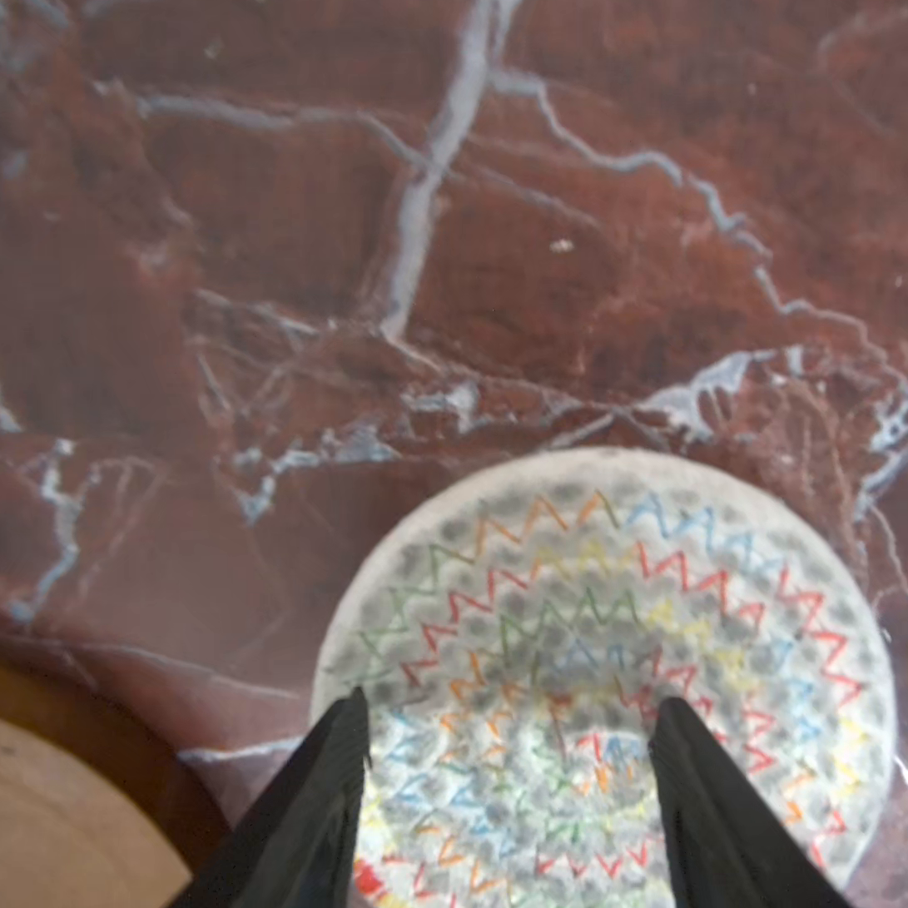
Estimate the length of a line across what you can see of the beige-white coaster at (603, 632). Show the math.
True span ~ 10.2 cm
Opposite edges: (315, 680), (893, 680)
Span in pixels = 893 - 315 = 578 px
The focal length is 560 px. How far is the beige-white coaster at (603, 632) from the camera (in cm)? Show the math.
Depth = focal length * true span / span in pixels = 560 * 10.2 / 578 = 9.9 cm
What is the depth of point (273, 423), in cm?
9.7
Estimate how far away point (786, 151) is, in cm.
9.2
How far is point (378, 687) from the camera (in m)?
0.097
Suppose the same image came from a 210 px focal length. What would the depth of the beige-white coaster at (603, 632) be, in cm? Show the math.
Depth = focal length * true span / span in pixels = 210 * 10.2 / 578 = 3.7 cm
